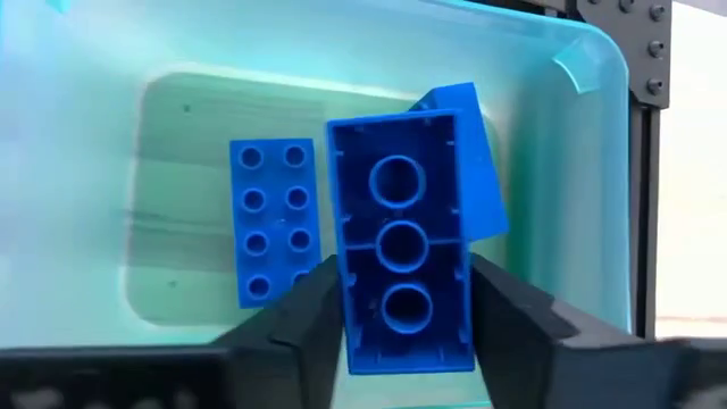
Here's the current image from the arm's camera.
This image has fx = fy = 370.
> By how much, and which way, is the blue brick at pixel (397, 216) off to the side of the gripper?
0.4 centimetres to the left
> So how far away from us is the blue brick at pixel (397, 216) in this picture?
8.5 centimetres
